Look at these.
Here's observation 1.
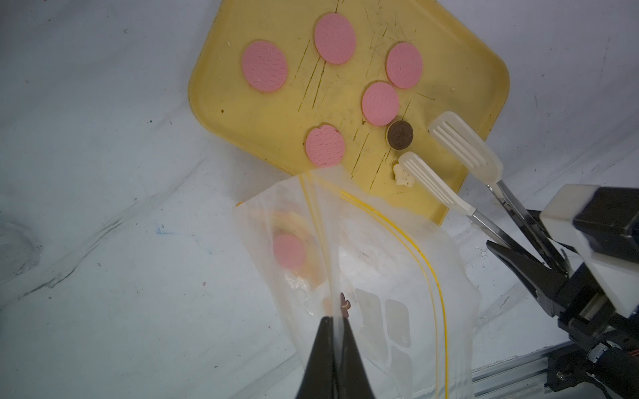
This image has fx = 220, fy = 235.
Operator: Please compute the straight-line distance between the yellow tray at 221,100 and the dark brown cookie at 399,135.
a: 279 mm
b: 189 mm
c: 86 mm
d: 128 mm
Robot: b: 189 mm
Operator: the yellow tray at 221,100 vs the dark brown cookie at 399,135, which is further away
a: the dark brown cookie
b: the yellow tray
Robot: a: the dark brown cookie
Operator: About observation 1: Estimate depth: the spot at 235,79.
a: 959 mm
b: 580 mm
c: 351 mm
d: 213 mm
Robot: d: 213 mm
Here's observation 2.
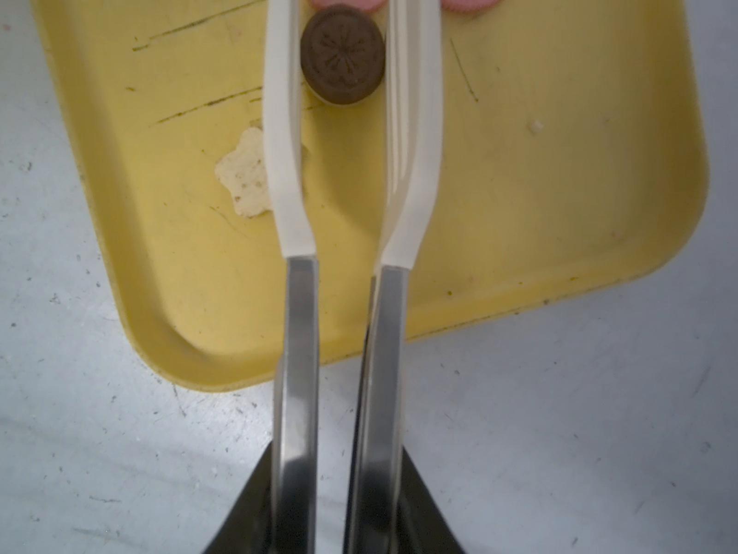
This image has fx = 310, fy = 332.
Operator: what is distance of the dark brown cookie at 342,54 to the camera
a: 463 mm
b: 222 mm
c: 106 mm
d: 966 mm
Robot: c: 106 mm
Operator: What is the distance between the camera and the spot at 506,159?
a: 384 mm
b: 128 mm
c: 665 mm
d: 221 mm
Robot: b: 128 mm
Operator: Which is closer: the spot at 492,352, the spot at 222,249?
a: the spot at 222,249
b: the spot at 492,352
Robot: a: the spot at 222,249
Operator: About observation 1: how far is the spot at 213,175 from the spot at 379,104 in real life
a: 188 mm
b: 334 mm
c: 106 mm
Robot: a: 188 mm
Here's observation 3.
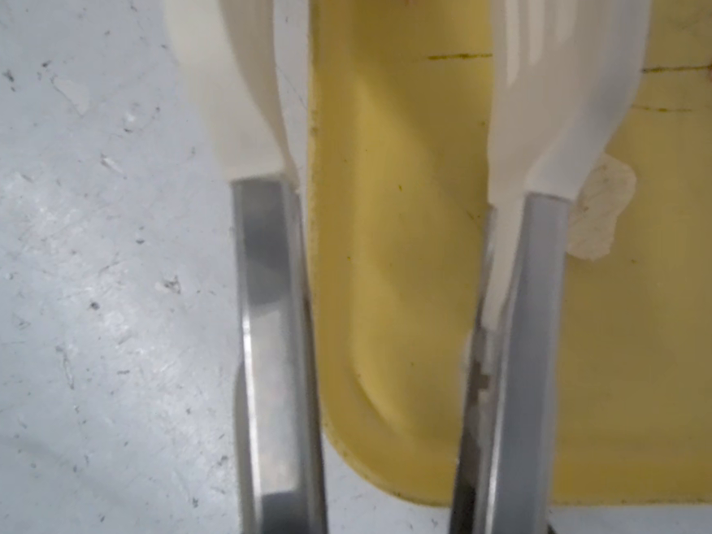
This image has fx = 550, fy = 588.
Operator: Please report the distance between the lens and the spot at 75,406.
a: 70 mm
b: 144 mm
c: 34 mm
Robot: b: 144 mm
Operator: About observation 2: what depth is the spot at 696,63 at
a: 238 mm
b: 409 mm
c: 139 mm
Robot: c: 139 mm
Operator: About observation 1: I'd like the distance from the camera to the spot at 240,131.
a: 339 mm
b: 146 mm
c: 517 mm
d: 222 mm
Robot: d: 222 mm
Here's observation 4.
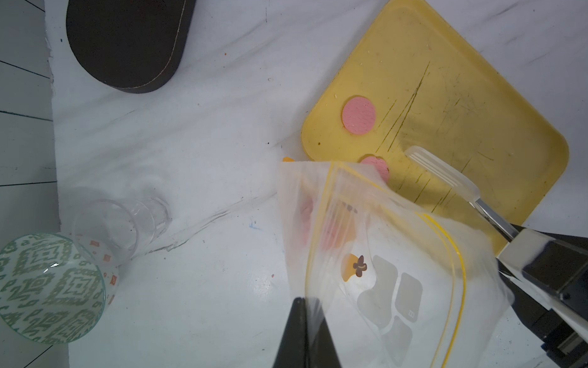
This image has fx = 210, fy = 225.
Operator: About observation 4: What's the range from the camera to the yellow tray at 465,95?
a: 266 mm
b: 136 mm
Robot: a: 266 mm
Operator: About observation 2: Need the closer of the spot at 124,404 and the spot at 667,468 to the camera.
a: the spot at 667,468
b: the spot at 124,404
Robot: b: the spot at 124,404
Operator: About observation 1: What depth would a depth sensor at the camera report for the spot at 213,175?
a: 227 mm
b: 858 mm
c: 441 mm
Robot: a: 227 mm
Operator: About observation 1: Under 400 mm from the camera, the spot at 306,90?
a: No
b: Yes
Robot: b: Yes
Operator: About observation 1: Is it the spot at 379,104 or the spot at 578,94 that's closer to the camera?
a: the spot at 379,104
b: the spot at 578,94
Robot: a: the spot at 379,104
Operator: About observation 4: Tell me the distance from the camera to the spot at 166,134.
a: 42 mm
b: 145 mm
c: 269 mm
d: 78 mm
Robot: c: 269 mm
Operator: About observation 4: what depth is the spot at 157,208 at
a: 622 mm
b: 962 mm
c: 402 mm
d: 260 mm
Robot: d: 260 mm
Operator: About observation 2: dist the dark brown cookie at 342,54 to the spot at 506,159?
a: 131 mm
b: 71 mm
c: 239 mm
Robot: b: 71 mm
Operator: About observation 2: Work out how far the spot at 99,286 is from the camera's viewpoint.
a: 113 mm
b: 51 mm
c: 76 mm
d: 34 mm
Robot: a: 113 mm
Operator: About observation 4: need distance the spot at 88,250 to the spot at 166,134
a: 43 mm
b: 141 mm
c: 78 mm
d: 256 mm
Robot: b: 141 mm
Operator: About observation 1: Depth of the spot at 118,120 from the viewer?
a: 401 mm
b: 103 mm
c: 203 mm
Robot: c: 203 mm
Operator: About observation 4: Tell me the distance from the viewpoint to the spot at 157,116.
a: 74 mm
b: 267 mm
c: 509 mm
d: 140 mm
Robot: b: 267 mm
